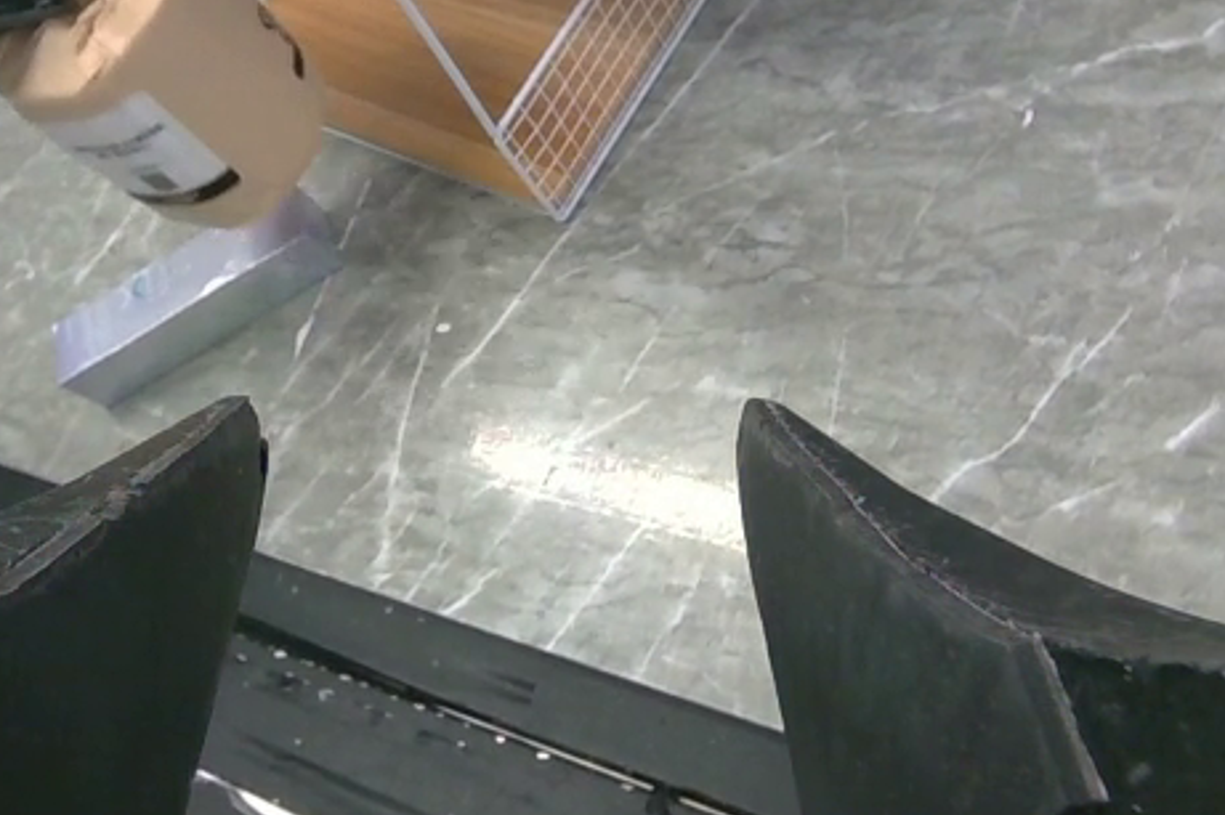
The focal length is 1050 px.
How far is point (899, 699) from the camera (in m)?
0.08
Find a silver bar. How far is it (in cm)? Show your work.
Pixel: (189, 301)
Endpoints: (60, 379), (326, 218)
Apparent span = sqrt((326 - 60)^2 + (379 - 218)^2) = 311 px
Real span ≈ 17.5 cm
Distance from the camera = focal length * real span / apparent span = 1050 * 17.5 / 311 = 59.1 cm
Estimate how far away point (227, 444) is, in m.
0.13
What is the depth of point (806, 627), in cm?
11.0
